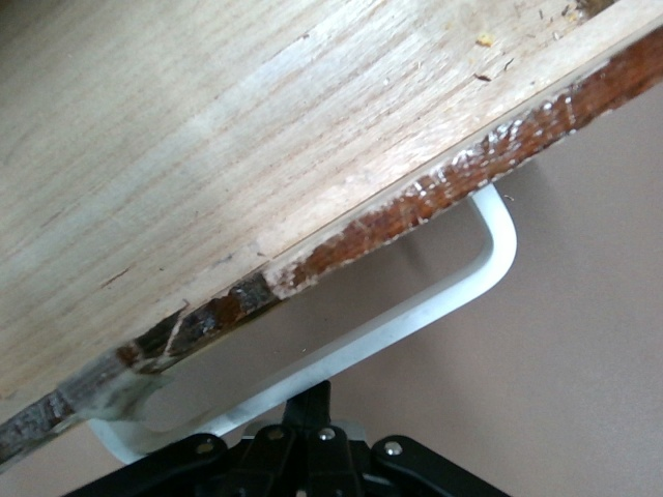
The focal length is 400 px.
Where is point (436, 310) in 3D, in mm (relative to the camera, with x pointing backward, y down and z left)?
(-132, 19, -33)

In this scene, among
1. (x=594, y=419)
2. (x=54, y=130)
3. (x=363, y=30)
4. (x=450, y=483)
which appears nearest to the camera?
(x=450, y=483)

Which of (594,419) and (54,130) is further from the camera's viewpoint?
(594,419)

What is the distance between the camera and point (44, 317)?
0.18 metres

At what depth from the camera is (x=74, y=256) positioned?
17.7 cm

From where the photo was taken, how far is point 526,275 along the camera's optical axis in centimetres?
25.9

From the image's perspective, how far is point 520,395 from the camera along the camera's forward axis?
0.27m

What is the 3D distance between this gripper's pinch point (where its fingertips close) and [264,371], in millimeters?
140

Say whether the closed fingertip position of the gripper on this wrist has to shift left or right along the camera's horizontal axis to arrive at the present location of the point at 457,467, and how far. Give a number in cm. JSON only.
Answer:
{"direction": "right", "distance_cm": 4.1}

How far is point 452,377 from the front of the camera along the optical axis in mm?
275

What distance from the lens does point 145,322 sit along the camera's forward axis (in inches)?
4.41

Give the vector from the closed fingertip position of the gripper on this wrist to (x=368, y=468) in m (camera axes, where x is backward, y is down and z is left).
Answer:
(0.056, -0.004, -0.019)

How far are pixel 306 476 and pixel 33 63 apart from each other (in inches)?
7.59

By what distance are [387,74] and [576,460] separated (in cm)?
27.8

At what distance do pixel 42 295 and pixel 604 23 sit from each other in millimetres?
227

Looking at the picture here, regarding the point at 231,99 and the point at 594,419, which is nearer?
the point at 231,99

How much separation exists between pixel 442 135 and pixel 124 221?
0.14m

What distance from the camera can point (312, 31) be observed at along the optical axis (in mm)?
148

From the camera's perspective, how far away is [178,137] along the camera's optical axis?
6.36 inches

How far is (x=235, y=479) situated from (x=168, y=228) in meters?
0.11

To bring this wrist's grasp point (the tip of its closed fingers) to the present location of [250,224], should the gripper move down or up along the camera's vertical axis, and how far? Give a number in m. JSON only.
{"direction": "up", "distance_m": 0.074}

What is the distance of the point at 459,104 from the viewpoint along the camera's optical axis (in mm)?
142

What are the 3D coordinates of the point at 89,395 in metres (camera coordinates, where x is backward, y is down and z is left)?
(-0.109, 0.039, 0.067)

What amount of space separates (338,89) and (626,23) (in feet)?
0.29

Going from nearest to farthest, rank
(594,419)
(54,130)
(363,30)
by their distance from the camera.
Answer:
(363,30)
(54,130)
(594,419)

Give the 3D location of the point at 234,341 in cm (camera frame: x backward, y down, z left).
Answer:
(-29.7, 6.5, 7.4)

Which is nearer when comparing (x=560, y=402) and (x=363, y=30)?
(x=363, y=30)
